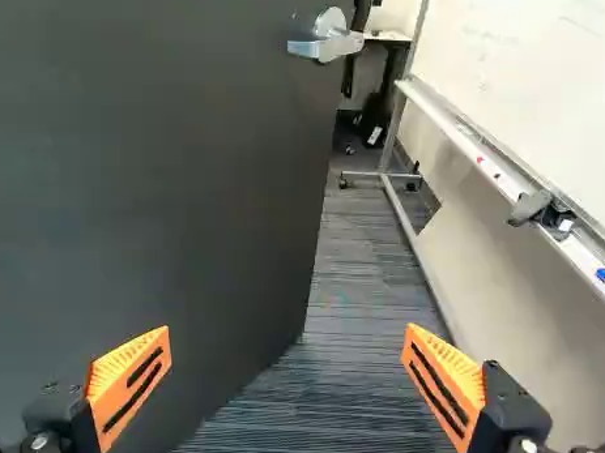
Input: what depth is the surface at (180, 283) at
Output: Approximately 60.4 cm
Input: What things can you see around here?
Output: There is a dark door with a lever handle, a whiteboard on a wheeled frame with a tray, a striped carpet, and two orange gripper fingers.
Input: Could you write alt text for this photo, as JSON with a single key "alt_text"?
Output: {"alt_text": "A gripper with two orange fingers faces a dark door with a metal lever handle, next to a wheeled whiteboard on striped carpet."}
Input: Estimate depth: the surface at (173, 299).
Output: Approximately 60.8 cm
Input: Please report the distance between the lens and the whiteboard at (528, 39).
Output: Approximately 97.3 cm
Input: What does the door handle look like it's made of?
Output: It looks like it is made of silver-coloured metal.
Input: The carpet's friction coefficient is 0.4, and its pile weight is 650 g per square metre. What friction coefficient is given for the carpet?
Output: The carpet's friction coefficient is given as 0.4.
